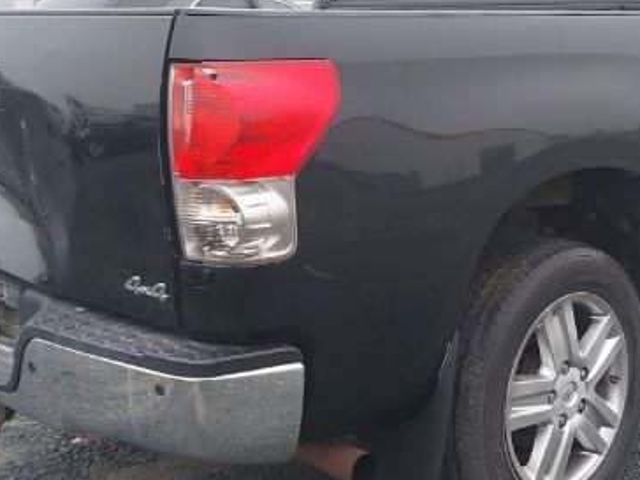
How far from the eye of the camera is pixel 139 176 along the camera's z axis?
226 centimetres

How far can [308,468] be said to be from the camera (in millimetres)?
3362

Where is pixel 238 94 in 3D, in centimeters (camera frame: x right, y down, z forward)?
(-16, -29, 211)

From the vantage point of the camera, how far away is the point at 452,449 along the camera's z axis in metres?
2.56

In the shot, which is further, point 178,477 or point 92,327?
point 178,477

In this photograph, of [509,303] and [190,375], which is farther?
[509,303]

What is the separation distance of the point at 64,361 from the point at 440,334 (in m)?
0.83

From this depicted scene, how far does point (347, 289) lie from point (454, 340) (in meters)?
0.38

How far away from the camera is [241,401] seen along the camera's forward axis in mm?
2191

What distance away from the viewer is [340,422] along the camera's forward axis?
7.94ft

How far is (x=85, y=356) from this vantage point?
229 centimetres

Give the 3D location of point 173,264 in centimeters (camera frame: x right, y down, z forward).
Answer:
(-30, 5, 225)

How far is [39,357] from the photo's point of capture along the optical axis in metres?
2.40

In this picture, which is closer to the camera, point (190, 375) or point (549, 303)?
point (190, 375)

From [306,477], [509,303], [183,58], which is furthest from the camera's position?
[306,477]

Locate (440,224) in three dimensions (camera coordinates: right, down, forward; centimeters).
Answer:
(28, -4, 238)

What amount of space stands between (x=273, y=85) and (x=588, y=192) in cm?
126

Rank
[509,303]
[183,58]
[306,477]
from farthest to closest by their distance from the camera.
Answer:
[306,477] > [509,303] > [183,58]

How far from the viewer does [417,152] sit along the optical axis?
2.31 m

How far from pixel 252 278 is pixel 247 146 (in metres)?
0.27

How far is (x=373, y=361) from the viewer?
7.79 feet

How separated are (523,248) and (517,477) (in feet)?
1.95

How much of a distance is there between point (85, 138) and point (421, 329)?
2.81 feet
